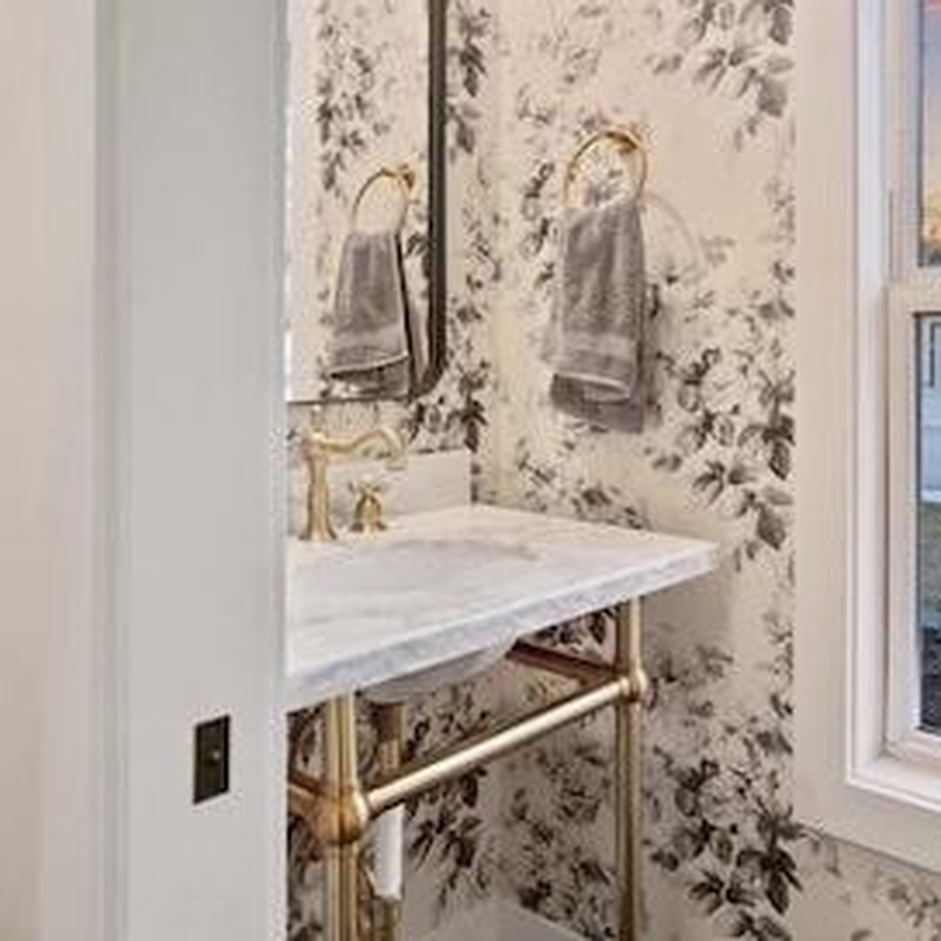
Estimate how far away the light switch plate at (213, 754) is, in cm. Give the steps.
Edges: (212, 717), (211, 800)
True size ≈ 5.9 cm
Size in the image = √((212 − 211)² + (800 − 717)²) = 83 px
Focal length ≈ 970 px
Depth = focal length × true size / size in the image = 970 × 5.9 / 83 = 69.0 cm
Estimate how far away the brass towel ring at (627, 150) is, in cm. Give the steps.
Edges: (565, 164), (647, 164)
True size ≈ 14.5 cm
Size in the image = 647 − 565 = 82 px
Depth = focal length × true size / size in the image = 970 × 14.5 / 82 = 171.5 cm
